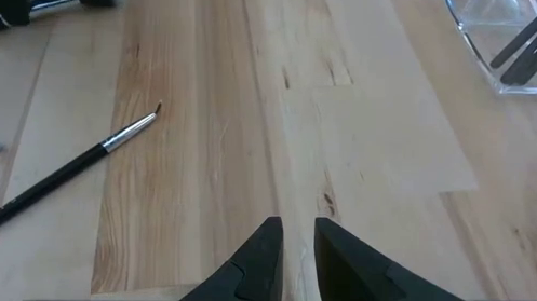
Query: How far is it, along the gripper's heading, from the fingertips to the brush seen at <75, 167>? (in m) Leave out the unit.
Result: 0.057
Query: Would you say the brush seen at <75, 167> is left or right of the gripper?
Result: left
